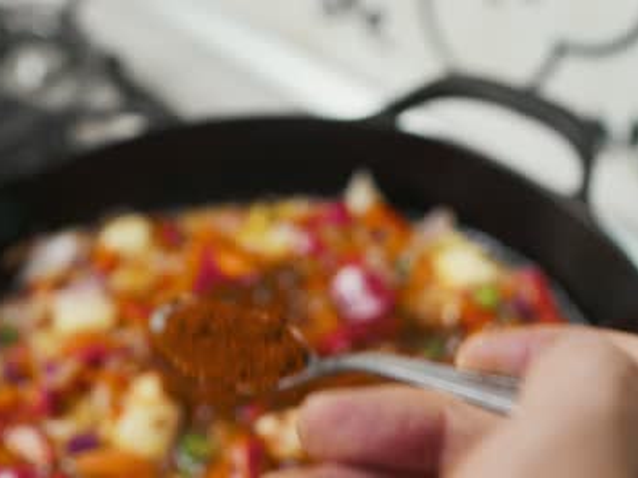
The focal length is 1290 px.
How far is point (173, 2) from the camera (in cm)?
80.0
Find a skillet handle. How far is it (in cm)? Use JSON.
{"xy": [515, 102], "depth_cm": 57.8}
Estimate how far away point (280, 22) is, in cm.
75.4
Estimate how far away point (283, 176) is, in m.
0.692
